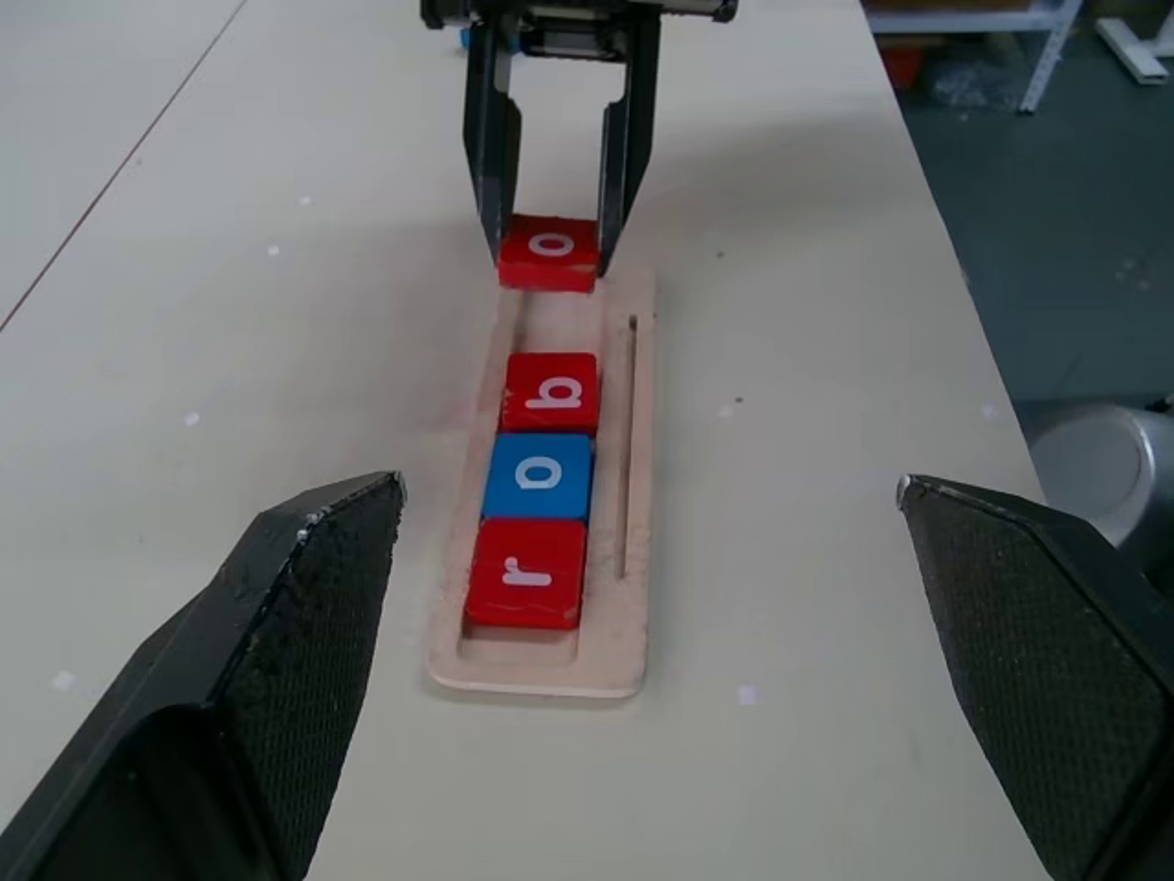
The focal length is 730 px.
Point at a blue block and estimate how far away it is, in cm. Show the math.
Position in the image: (540, 472)
Opposite edges: (488, 476), (591, 476)
Apparent span = 591 - 488 = 103 px
Real span ~ 3.1 cm
Depth = focal length * real span / apparent span = 730 * 3.1 / 103 = 22.0 cm
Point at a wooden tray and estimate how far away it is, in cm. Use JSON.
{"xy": [597, 659], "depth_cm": 18.6}
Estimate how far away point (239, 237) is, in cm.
29.6
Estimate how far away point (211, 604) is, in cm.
6.6
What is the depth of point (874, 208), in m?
0.296
